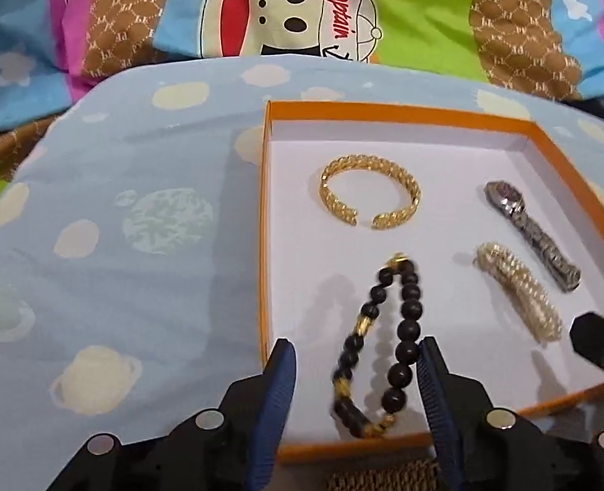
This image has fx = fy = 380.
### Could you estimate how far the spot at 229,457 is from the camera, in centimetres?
It's roughly 7.1 centimetres from the lens.

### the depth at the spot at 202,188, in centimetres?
Roughly 22.1 centimetres from the viewpoint.

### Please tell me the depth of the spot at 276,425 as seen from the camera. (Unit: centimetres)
Approximately 8.9 centimetres.

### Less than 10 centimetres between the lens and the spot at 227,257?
no

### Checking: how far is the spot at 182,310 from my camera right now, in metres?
Approximately 0.166 metres.

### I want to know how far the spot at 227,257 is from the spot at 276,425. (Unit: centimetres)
About 11.0 centimetres, straight-line.

